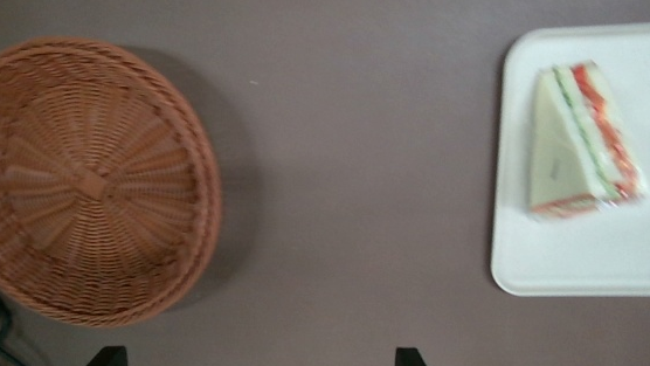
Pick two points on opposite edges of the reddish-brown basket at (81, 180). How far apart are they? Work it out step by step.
Physical span ≈ 28.7 cm
Edge pixels: (3, 52), (158, 311)
Apparent span = √((158 - 3)² + (311 - 52)²) = 302 px
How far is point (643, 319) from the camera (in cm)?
48.6
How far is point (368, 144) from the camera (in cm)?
46.5
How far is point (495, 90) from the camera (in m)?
0.44
